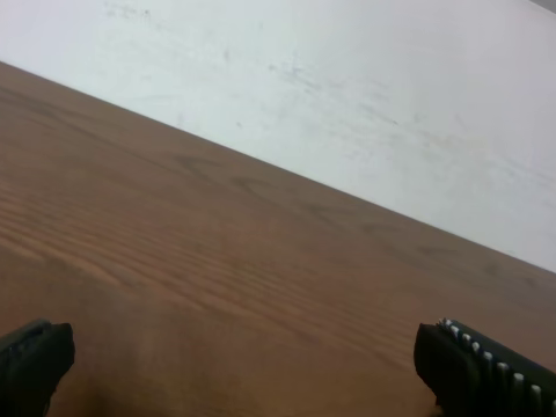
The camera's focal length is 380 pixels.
### The spot at pixel (159, 389) is how far from the camera? Tell me briefly.
Somewhere near 24.1 centimetres.

### If I'm looking through this camera, how far away is the spot at pixel (173, 263)? Tell me briefly.
Depth: 34.3 centimetres.

### I need to know which of the spot at pixel (309, 394) and the spot at pixel (46, 143) is farther from the camera. Tell me briefly.
The spot at pixel (46, 143), by depth.

### Please identify which of the spot at pixel (535, 79) and the spot at pixel (153, 147) is nearest the camera. Tell me briefly.
I'd say the spot at pixel (153, 147).

